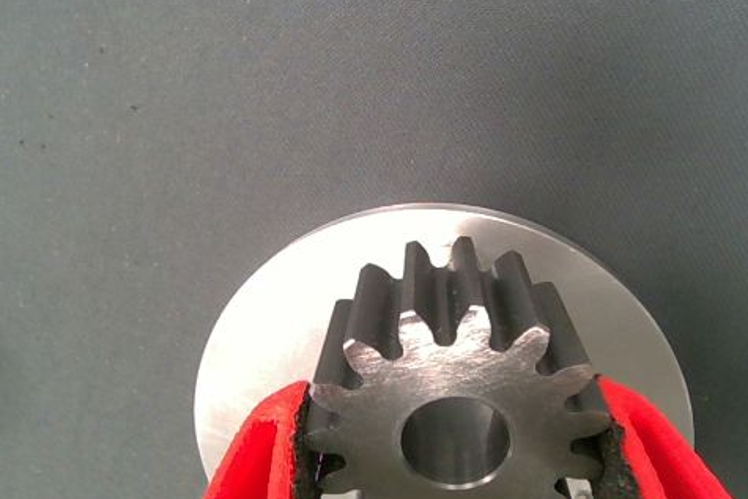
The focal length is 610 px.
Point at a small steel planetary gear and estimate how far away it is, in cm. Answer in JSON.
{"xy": [487, 373], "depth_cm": 7.7}
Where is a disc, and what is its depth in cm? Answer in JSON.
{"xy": [262, 347], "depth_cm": 16.3}
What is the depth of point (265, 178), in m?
0.154
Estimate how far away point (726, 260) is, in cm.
14.5
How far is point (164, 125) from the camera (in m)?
0.153
